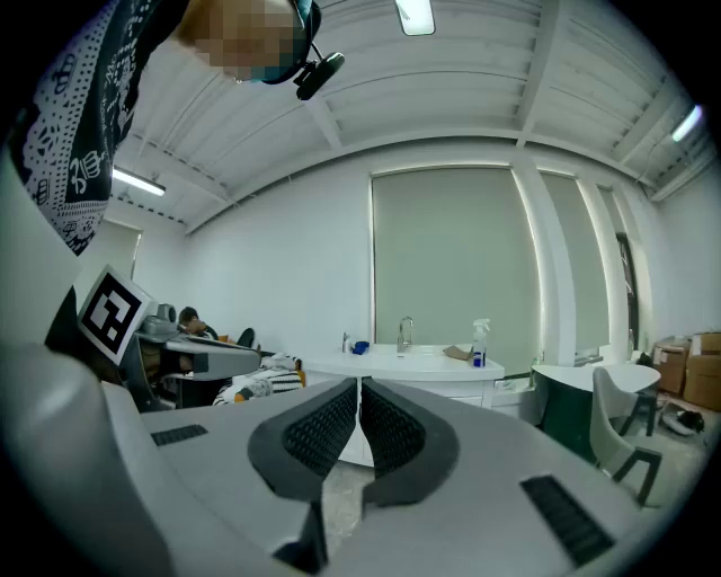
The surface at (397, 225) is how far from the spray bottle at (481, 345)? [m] About 1.250 meters.
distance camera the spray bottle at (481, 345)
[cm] Maybe 69.9 centimeters.
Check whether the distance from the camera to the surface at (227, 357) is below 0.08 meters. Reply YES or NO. NO
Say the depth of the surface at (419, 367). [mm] 790 millimeters from the camera.
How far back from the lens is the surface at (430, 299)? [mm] Estimated at 1371 millimeters.
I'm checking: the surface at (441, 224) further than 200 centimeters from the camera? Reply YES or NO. NO
